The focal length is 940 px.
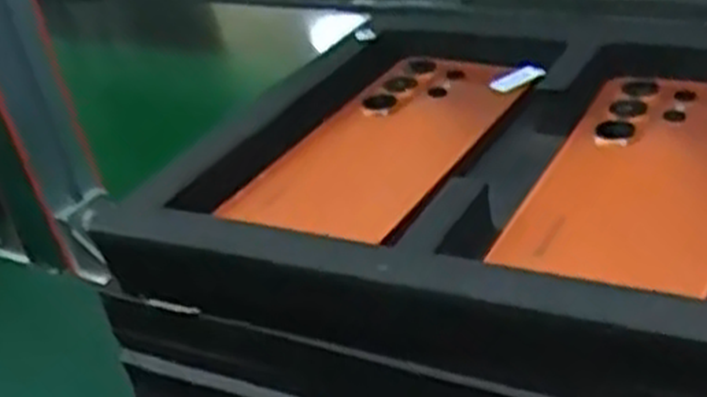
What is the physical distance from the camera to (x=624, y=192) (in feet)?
1.141

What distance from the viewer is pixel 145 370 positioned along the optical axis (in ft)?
1.267

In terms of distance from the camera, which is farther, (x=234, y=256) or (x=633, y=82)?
(x=633, y=82)

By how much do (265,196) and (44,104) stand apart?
20.1 cm

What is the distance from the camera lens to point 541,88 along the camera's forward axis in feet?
1.399

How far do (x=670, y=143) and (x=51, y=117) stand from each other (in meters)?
0.341

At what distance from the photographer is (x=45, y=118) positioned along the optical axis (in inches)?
21.21

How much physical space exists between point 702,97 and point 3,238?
427 millimetres

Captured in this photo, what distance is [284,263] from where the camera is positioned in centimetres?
31.3

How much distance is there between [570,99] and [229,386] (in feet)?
0.643

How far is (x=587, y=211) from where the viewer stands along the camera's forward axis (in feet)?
1.113

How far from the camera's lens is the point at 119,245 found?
0.355 meters

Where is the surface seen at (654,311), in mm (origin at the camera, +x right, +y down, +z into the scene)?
(87, 33, 264)

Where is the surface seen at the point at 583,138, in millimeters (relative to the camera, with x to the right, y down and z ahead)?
(95, -25, 385)

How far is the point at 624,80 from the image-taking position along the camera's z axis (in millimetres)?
419

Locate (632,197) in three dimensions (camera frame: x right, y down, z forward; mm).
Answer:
(104, 0, 343)

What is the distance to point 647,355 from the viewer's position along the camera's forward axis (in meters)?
0.261

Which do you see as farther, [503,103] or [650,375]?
[503,103]

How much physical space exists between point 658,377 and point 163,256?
18.0cm

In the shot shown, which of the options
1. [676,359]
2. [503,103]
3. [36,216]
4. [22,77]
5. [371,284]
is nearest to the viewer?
[676,359]

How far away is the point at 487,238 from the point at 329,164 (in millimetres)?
101

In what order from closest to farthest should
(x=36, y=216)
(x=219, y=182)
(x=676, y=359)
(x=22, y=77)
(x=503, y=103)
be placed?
(x=676, y=359), (x=219, y=182), (x=503, y=103), (x=22, y=77), (x=36, y=216)
